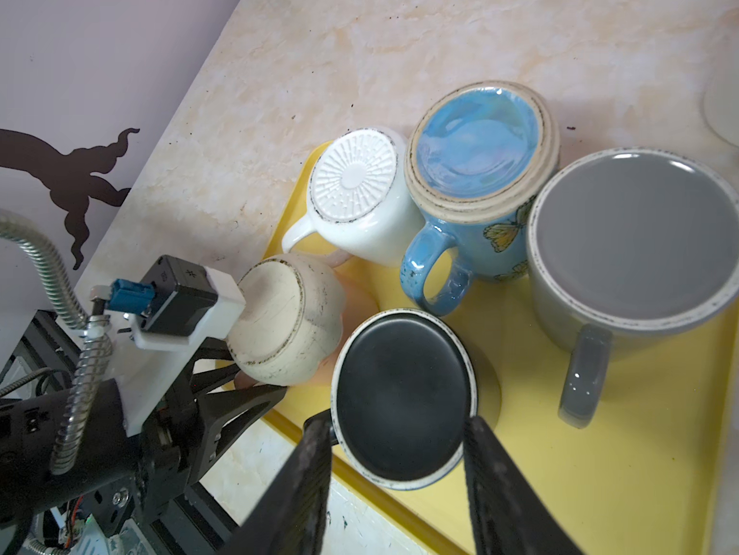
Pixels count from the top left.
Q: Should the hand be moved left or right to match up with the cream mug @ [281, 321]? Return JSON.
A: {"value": "left"}
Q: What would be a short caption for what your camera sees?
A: Robot grippers among upturned mugs
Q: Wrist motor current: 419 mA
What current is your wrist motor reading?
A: My wrist motor current reads 419 mA.
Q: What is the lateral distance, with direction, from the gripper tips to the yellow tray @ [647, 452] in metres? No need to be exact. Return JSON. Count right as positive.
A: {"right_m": 0.15}
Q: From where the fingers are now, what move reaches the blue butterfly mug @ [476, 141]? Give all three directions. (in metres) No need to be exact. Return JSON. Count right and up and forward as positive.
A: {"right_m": 0.05, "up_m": 0.06, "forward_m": 0.12}
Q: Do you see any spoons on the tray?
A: No, no spoons.
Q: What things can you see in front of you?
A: I can see several upside-down mugs, a yellow tray, a marbled tabletop, black gripper fingers and another robot arm.
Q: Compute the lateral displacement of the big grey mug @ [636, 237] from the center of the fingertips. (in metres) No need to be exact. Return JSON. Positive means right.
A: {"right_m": 0.10}
